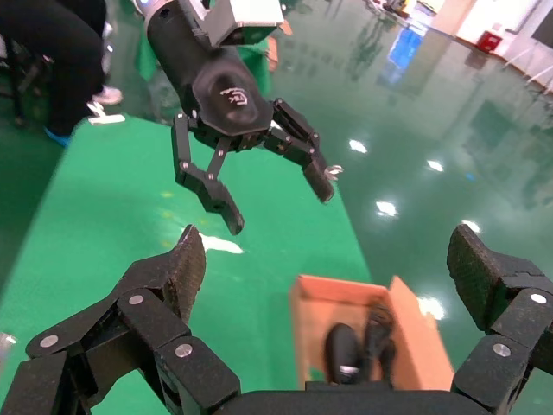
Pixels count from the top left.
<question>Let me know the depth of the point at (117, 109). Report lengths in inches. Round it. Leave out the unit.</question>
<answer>95</answer>
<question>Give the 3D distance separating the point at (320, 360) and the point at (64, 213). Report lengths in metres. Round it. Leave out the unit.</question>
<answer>0.49</answer>
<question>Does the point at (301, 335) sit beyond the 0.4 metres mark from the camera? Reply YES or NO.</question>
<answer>YES</answer>
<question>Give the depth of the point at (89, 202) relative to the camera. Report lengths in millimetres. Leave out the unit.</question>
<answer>681</answer>
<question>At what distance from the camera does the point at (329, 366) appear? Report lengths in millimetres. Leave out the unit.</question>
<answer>576</answer>
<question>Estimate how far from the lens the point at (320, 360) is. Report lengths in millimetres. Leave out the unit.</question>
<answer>591</answer>
